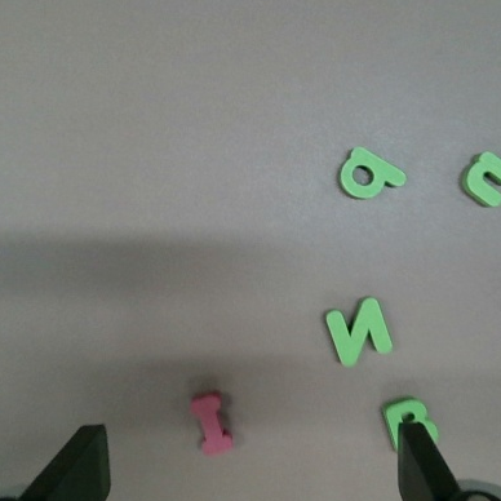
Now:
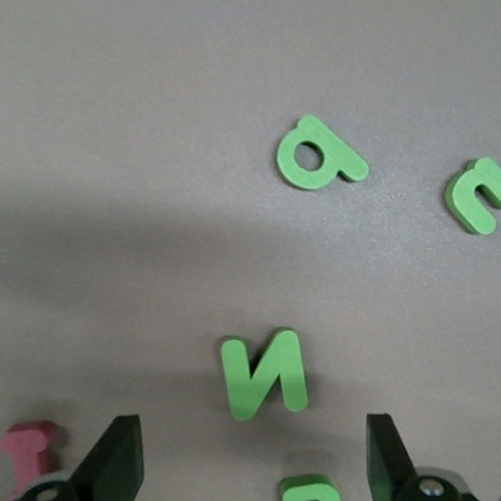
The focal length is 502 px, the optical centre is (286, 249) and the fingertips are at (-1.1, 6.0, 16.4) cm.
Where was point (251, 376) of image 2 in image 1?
[350, 335]
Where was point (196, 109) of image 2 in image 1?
[277, 156]
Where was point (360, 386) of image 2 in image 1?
[427, 329]
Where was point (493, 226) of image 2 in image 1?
out of view
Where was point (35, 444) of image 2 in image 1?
[213, 406]
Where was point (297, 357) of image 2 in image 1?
[379, 315]
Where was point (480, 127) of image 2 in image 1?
[479, 129]
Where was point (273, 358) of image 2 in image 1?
[362, 319]
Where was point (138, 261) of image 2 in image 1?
[256, 270]
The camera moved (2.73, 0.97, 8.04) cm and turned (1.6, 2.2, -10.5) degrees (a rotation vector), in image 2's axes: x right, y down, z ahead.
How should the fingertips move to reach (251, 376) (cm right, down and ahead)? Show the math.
In image 1: (350, 335)
Lens distortion: small
Without the rotation = (350, 335) rotated by (-1.6, -2.2, 10.5) degrees = (313, 358)
Disparity in x = 313 - 251 = 62 px
Pixels from centre = 313 - 286 = 27 px
Depth = (focal length × move right - pixels from centre × move ahead) / disparity = (502 × 2.73 - 27 × 8.04) / 62 = (1370.46 - 217.08) / 62 = 1153.38 / 62 = 18.6 cm
Right of the camera = (x - centre x) × depth / focal length = (251 - 286) × 18.6 / 502 = -1.3 cm
Down from the camera = (y - centre y) × depth / focal length = (376 - 249) × 18.6 / 502 = 4.7 cm
Offset = (right, down, depth) - fingertips = (-1.3, 4.7, 18.6) - (-1.1, 6.0, 16.4) = (-0.2, -1.3, 2.2) cm
Would closing now pinch that exact spot? no
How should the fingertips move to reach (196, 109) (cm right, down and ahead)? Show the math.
In image 1: (277, 156)
Lens distortion: small
Without the rotation = (277, 156) rotated by (-1.6, -2.2, 10.5) degrees = (274, 168)
Disparity in x = 274 - 196 = 78 px
Pixels from centre = 274 - 286 = -12 px
Depth = (focal length × move right - pixels from centre × move ahead) / disparity = (502 × 2.73 - (-12) × 8.04) / 78 = (1370.46 - (-96.48)) / 78 = 1466.94 / 78 = 18.8 cm
Right of the camera = (x - centre x) × depth / focal length = (196 - 286) × 18.8 / 502 = -3.4 cm
Down from the camera = (y - centre y) × depth / focal length = (109 - 249) × 18.8 / 502 = -5.2 cm
Offset = (right, down, depth) - fingertips = (-3.4, -5.2, 18.8) - (-1.1, 6.0, 16.4) = (-2.3, -11.2, 2.4) cm
Would closing now pinch that exact spot? no
